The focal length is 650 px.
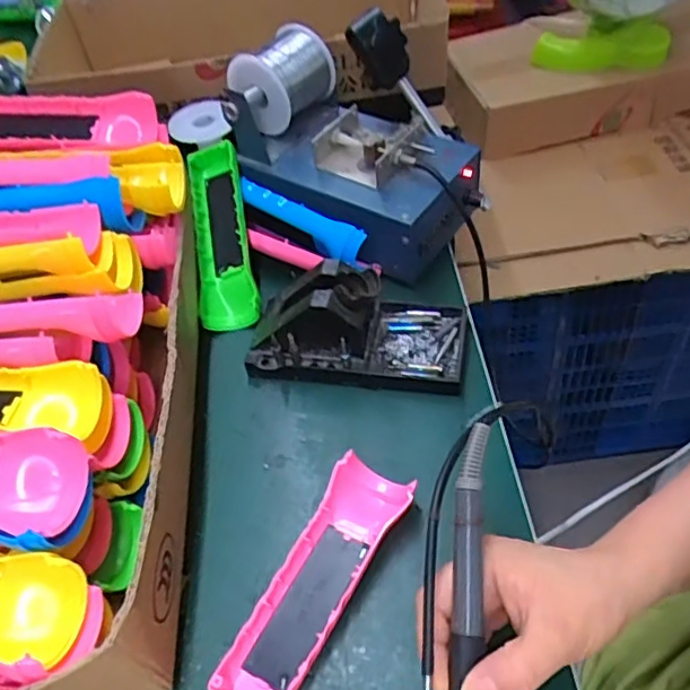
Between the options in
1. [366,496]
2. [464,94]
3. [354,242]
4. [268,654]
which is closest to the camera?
[268,654]

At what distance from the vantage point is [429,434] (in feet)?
1.482

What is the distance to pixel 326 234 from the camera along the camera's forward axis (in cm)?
51.6

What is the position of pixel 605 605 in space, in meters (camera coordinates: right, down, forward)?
(0.118, 0.118, 0.288)

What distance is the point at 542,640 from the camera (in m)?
0.275

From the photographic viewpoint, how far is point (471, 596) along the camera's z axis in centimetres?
28.9

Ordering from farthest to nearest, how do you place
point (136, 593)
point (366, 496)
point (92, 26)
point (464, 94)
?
point (464, 94)
point (92, 26)
point (366, 496)
point (136, 593)

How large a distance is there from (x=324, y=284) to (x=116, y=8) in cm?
55.4

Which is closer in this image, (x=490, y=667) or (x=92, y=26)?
(x=490, y=667)

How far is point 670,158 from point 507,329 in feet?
1.019

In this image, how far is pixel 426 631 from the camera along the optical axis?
288 millimetres

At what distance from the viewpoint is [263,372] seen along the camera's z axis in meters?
0.491

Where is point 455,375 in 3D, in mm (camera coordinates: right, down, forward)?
(80, 22, 465)

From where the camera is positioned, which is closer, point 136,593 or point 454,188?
point 136,593

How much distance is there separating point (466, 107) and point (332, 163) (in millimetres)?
469

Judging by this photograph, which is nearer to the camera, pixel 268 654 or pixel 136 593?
pixel 136 593

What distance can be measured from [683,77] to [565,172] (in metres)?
0.190

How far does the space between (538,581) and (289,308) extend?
0.844ft

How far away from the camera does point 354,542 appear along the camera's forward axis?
1.276ft

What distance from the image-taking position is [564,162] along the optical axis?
3.017 feet

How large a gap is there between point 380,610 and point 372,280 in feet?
0.707

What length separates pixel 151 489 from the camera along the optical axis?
341 mm

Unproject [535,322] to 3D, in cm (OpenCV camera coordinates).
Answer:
(27.2, -3.2, 91.7)
